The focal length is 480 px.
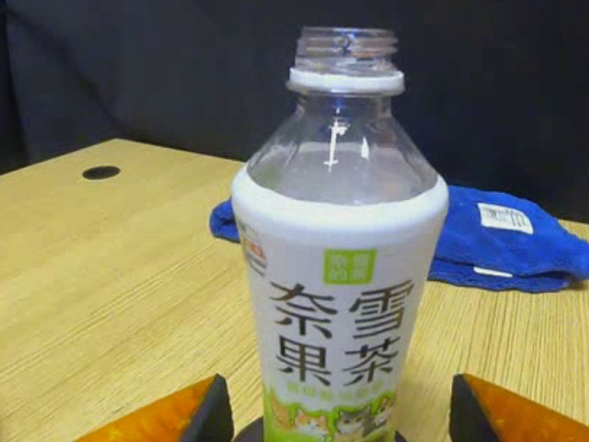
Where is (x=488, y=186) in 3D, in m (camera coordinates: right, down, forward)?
(0.177, -0.034, 0.394)

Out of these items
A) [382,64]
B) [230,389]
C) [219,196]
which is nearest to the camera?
[382,64]

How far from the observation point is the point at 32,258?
0.360 metres

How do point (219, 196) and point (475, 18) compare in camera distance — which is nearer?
point (475, 18)

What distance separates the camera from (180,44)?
50.4 cm

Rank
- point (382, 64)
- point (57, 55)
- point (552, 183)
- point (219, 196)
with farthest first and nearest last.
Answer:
point (57, 55) > point (219, 196) > point (552, 183) > point (382, 64)

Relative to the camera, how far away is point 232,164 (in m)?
0.550

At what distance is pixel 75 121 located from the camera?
0.669 m

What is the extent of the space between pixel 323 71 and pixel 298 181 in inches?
1.04

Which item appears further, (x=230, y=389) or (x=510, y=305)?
(x=510, y=305)

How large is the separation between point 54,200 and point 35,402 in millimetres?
331

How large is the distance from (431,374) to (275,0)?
15.88 inches

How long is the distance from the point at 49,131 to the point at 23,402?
0.637 metres

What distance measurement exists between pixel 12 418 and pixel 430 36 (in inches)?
17.05

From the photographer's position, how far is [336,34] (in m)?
0.090

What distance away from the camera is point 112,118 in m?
0.620

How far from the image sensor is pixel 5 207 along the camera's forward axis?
467 mm

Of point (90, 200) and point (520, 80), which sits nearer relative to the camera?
point (520, 80)

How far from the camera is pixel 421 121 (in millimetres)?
396

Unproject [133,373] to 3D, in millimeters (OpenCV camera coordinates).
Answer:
(-92, 98, 238)

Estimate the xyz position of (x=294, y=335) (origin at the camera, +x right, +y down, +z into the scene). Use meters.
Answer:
(0.000, 0.032, 0.109)

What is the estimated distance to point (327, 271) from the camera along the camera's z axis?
0.095m

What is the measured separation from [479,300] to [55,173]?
0.542 metres
